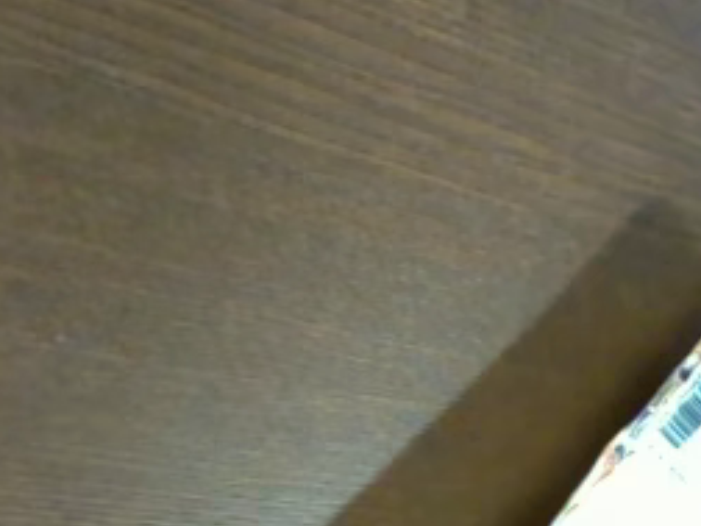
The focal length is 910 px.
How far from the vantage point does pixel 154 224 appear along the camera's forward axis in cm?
26.6

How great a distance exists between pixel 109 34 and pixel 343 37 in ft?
0.223

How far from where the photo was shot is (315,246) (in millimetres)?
283

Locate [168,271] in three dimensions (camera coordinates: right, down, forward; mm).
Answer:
(-53, 3, 269)

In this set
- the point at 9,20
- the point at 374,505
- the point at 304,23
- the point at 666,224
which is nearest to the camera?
the point at 9,20

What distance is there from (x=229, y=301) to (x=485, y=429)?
3.96 inches

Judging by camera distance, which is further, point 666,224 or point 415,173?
point 666,224

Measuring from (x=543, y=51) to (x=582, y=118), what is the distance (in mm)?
27

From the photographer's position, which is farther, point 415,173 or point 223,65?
point 415,173

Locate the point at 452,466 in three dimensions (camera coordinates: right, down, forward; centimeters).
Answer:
(3.5, 7.0, 30.6)

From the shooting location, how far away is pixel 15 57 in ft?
0.821

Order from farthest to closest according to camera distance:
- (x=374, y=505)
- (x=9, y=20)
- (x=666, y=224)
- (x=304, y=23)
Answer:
1. (x=666, y=224)
2. (x=374, y=505)
3. (x=304, y=23)
4. (x=9, y=20)

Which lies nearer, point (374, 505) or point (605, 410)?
point (374, 505)

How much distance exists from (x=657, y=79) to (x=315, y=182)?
0.129 meters

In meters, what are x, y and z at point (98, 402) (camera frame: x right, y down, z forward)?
(-0.073, 0.041, 0.267)

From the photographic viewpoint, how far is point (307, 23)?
0.900 feet

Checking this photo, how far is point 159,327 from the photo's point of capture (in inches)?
10.64

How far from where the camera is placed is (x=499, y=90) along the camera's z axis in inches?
11.68

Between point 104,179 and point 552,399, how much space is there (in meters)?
0.168

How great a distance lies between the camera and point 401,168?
28.9 cm

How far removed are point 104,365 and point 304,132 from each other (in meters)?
0.091

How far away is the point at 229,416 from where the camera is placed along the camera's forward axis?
0.280 meters

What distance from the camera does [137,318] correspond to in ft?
0.879
